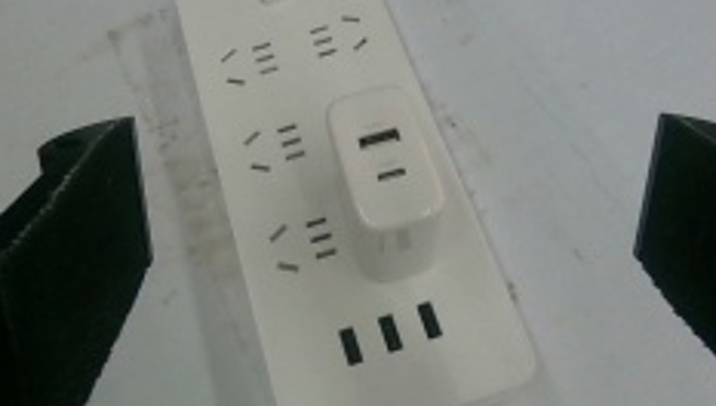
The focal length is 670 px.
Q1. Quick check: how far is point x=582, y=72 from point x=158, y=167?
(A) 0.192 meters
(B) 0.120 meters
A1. A

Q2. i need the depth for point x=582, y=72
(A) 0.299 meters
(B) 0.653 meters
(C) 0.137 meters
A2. A

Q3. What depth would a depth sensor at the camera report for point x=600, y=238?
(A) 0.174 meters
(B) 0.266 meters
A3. B

